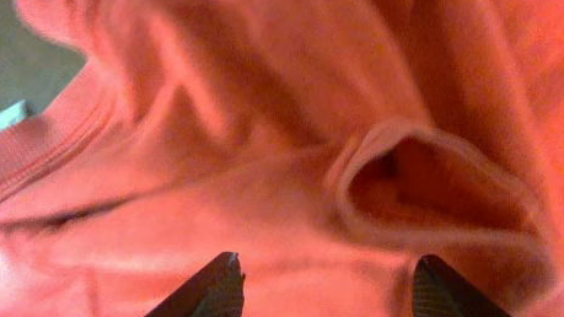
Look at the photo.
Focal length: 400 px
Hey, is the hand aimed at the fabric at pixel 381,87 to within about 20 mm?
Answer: nope
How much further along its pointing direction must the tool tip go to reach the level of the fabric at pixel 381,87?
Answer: approximately 4.5 cm
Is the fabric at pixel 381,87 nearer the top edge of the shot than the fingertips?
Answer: yep
